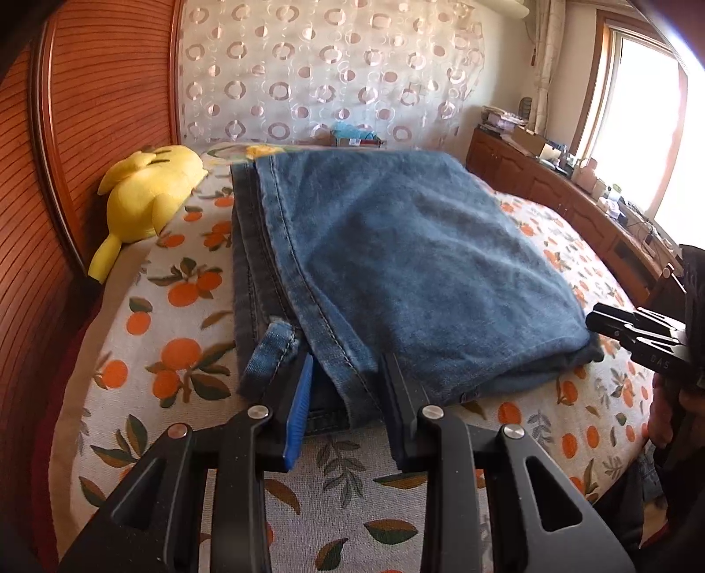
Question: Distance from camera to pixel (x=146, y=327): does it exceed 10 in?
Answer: No.

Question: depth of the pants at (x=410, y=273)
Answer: About 16.3 cm.

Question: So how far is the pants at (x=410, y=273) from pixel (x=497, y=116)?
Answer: About 220.2 cm.

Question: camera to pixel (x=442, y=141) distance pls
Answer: About 180.3 cm.

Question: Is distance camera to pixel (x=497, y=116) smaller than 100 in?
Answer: Yes.

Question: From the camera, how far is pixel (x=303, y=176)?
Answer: About 20.2 cm.

